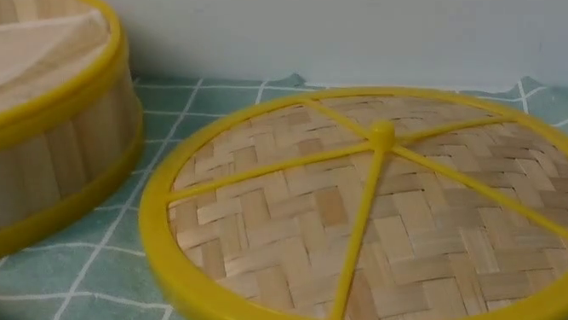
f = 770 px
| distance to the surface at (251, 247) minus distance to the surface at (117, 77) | -9 centimeters |
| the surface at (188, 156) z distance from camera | 45 centimeters |
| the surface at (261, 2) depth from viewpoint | 55 centimeters |
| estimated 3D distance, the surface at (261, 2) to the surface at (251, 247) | 24 centimeters |
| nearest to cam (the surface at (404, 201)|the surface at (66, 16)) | the surface at (404, 201) |
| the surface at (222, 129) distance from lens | 48 centimeters |
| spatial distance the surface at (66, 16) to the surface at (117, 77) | 10 centimeters |
